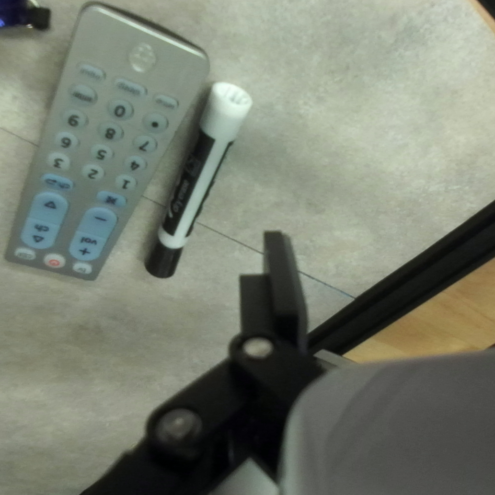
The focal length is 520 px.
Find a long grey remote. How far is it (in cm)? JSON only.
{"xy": [133, 71], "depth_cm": 18.9}
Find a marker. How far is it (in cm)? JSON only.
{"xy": [229, 102], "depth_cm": 21.6}
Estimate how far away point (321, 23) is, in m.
0.212
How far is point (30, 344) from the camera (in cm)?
35.7
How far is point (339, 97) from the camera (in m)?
0.237
